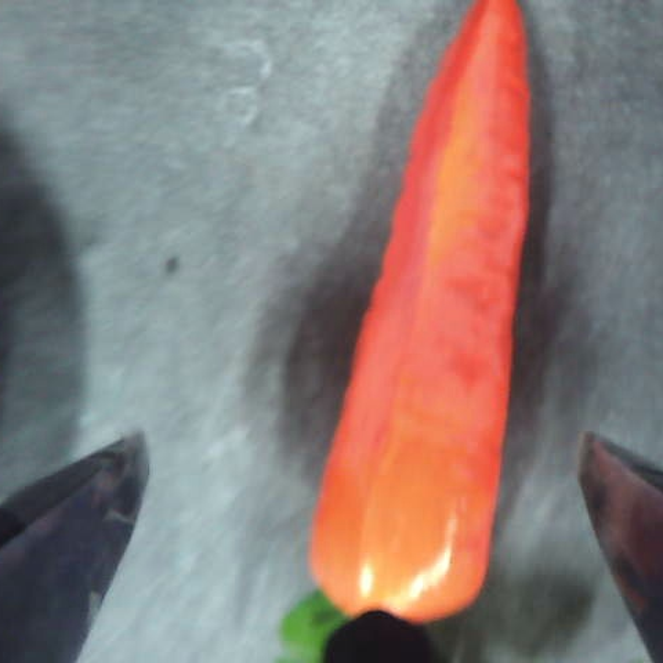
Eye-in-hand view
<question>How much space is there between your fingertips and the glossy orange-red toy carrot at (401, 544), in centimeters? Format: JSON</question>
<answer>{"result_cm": 2.1}</answer>
